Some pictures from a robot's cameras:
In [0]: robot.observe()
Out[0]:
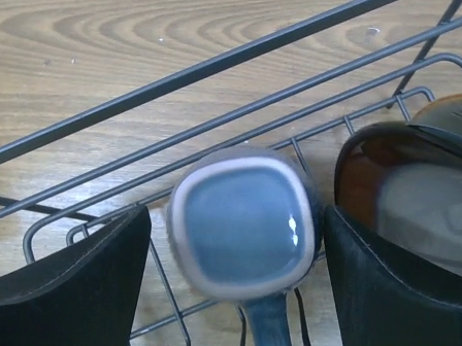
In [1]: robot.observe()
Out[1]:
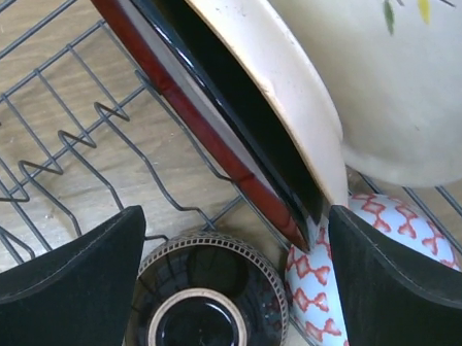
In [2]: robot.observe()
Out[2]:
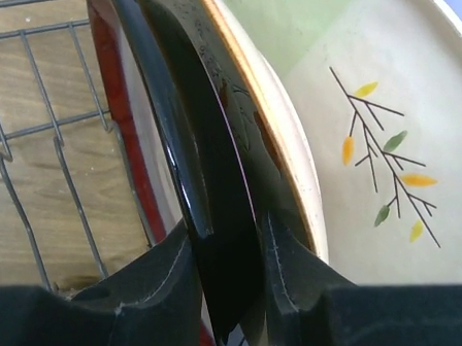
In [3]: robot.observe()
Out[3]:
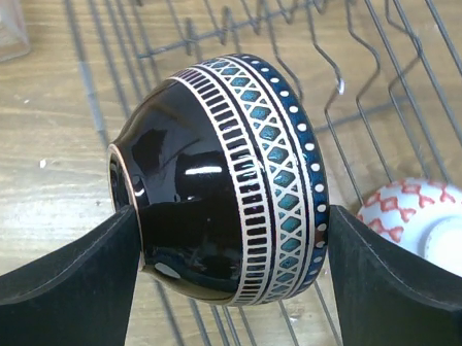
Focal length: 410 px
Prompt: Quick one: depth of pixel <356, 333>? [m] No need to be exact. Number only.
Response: 0.10

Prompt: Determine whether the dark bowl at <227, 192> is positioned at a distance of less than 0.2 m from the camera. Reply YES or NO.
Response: YES.

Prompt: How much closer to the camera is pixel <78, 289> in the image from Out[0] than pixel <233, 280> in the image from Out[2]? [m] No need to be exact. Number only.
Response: 0.03

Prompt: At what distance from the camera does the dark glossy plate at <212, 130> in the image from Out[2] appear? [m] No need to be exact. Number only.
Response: 0.12

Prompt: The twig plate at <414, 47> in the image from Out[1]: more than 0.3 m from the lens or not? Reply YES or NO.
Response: NO.

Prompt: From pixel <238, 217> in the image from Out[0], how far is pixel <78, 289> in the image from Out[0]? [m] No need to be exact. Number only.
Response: 0.05

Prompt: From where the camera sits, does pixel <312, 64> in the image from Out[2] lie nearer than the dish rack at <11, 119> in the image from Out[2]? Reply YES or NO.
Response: YES.

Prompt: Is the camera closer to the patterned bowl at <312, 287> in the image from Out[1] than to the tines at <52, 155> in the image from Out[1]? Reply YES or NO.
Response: YES.

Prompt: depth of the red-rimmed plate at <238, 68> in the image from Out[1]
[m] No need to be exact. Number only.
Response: 0.12

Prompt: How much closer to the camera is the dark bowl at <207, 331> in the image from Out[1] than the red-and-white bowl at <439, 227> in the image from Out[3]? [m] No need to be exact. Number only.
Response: 0.04

